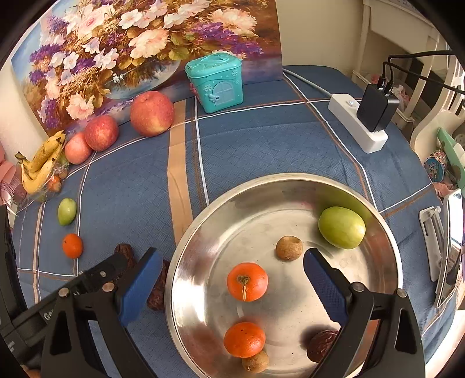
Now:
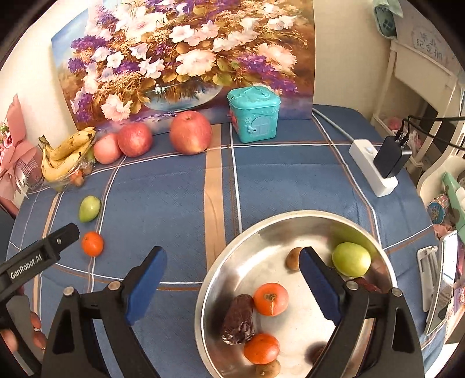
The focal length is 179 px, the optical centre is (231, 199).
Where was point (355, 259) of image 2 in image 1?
[346, 227]
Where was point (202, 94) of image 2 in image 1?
[160, 73]
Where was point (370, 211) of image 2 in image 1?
[359, 169]
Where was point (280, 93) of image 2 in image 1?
[244, 57]
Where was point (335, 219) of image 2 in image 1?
[318, 181]
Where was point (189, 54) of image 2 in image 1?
[141, 37]
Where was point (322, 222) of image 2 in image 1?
[303, 186]
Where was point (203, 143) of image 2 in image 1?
[164, 121]
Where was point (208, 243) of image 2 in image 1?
[176, 225]
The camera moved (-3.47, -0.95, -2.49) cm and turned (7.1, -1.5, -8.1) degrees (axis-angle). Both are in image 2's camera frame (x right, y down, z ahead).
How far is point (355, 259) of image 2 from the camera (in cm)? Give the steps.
In image 1: (346, 227)
Lens distortion: too large to triangulate
Depth ≈ 15.5 cm
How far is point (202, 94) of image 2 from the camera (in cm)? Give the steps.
In image 1: (160, 73)
Lens distortion: too large to triangulate
Depth ≈ 31.3 cm
